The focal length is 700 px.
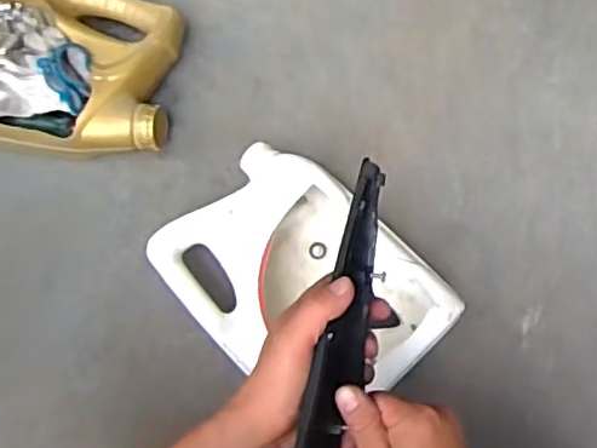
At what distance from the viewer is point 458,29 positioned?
890 mm

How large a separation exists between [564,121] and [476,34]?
16.2 cm

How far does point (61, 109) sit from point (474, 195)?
49.2cm

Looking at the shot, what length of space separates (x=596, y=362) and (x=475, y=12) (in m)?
0.467

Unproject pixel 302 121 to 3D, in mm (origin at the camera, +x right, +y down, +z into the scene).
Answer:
(7, -126, 870)

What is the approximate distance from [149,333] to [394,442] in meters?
0.431

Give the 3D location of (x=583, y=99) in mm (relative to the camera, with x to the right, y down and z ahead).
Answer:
(362, -157, 856)

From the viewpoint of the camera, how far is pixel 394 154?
851 millimetres

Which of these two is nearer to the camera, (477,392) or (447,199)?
(477,392)

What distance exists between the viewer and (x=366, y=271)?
0.505 meters

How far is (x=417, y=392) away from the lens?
29.06 inches

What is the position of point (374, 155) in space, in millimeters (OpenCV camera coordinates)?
(96, -84, 851)

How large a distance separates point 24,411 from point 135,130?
1.100 feet

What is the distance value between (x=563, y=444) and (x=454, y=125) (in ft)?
1.297

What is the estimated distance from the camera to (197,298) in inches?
29.71

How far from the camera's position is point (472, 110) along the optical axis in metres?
0.856

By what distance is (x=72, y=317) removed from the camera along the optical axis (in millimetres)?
815

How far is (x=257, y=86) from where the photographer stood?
89.4 centimetres

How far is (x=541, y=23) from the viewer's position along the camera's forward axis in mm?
891
